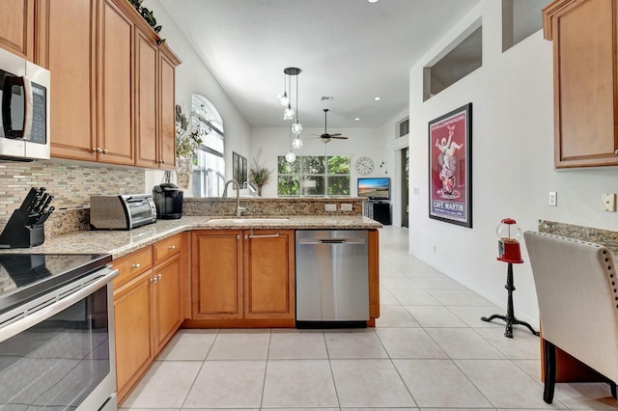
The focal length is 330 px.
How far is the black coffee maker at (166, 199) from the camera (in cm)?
308.4
